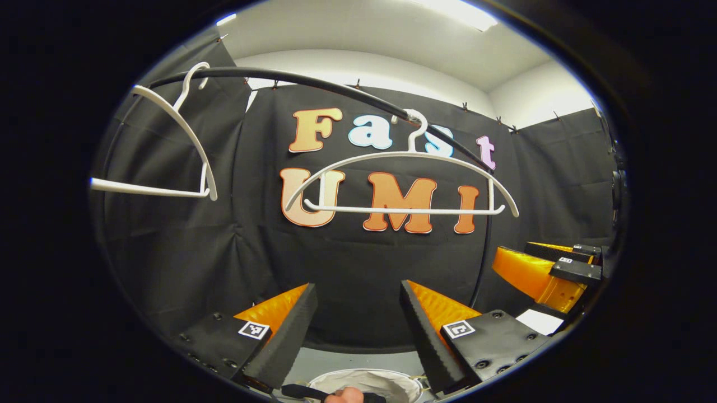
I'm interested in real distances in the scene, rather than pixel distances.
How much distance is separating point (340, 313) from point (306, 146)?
3.262 feet

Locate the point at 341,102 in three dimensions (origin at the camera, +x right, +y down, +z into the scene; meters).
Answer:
(-0.088, -0.650, 0.864)

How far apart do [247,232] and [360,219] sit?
1.880 ft

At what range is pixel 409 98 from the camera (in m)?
0.91

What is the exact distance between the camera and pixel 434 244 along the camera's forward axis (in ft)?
2.64

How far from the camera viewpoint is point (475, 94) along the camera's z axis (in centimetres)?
102.3

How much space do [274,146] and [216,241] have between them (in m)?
0.62

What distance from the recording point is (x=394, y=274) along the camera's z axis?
0.79 m

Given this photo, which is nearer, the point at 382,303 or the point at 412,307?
the point at 412,307

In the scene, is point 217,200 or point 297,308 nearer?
point 297,308

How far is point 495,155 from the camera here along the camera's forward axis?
35.02 inches

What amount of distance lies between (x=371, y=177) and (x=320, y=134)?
37.2 centimetres

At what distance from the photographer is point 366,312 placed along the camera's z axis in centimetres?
76.9

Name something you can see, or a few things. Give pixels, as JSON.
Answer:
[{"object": "laundry hamper", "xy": [386, 380]}]

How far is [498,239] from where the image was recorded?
67.5 centimetres

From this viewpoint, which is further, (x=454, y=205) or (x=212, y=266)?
(x=454, y=205)

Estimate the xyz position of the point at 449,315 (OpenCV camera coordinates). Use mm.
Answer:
(55, 76, 76)

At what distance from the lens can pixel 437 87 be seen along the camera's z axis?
101.7 cm
